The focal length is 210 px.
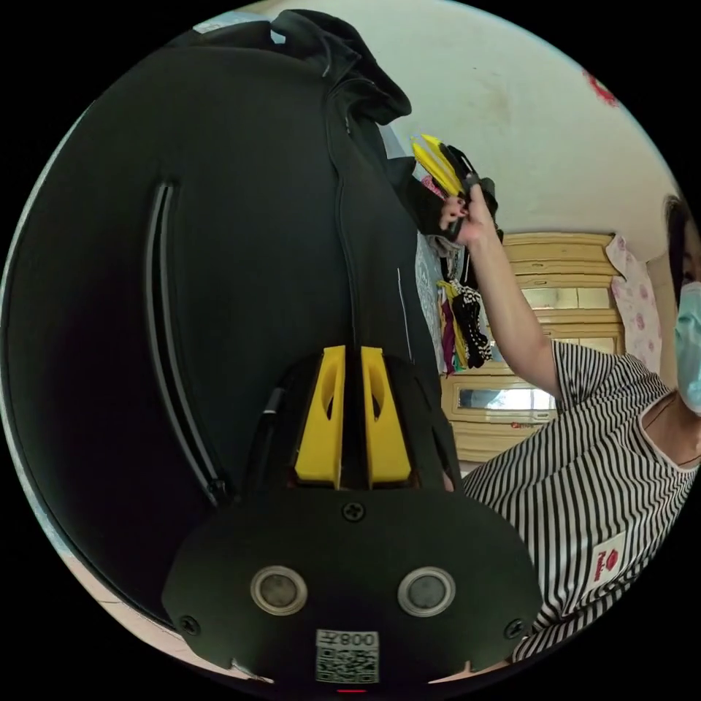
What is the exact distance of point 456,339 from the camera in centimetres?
86.8

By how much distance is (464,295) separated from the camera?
2.654 ft

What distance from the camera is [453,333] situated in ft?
2.871

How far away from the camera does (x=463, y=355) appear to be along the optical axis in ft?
2.786

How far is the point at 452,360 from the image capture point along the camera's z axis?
2.977 ft

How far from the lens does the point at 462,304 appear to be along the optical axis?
813mm
